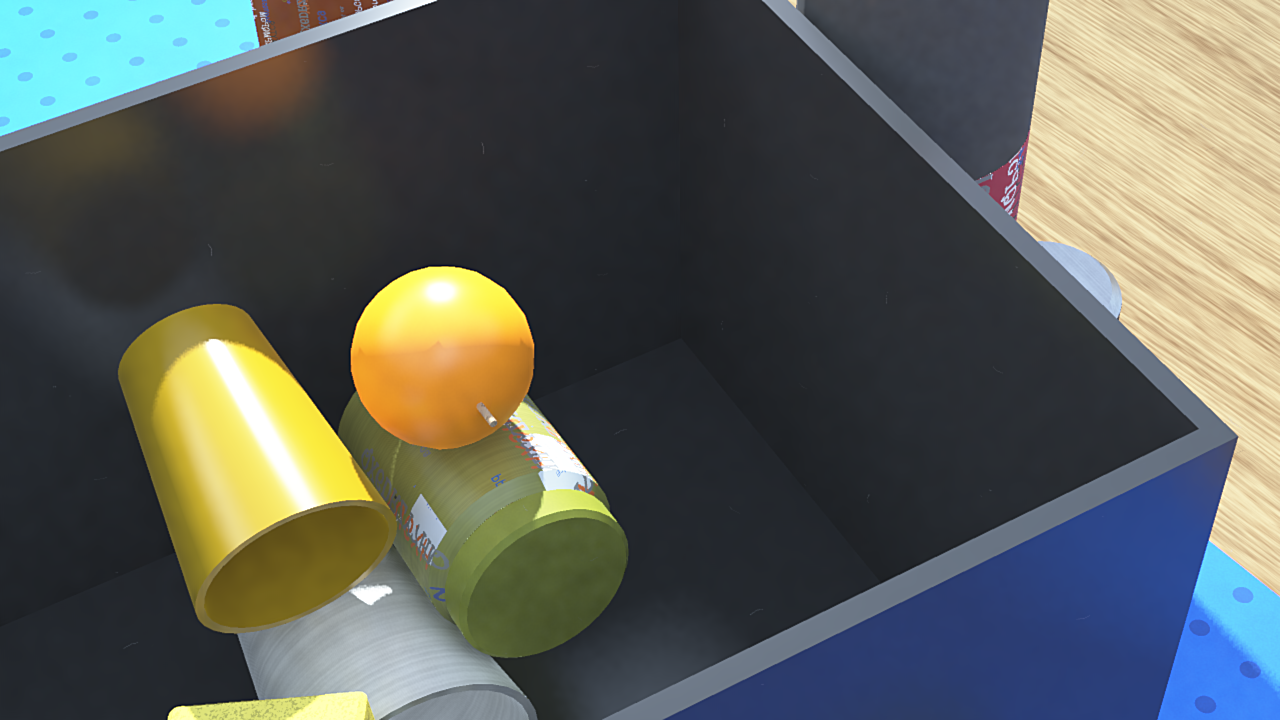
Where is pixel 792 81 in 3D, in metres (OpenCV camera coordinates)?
(0.052, -0.096, 0.707)

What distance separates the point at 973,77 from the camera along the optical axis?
699mm

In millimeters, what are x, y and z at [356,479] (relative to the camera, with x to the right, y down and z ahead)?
(-91, 39, 665)

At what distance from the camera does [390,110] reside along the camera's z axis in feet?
2.393

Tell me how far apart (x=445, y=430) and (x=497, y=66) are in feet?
0.489

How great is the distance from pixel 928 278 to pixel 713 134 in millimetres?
141

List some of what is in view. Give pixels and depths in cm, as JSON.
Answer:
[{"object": "jar", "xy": [498, 529], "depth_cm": 67.3}]

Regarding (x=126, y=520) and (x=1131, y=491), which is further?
(x=126, y=520)

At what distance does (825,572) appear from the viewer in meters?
0.807

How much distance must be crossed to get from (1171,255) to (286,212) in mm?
1570

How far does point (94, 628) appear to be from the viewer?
79.6 cm

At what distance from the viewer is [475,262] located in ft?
2.628

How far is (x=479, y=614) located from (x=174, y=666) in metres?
0.163

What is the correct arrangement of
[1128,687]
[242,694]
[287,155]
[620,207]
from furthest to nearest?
[620,207], [242,694], [287,155], [1128,687]

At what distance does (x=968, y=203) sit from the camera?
24.87 inches

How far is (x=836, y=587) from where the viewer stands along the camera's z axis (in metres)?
0.802

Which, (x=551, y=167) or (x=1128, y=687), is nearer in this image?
(x=1128, y=687)

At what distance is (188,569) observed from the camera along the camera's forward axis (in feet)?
2.152
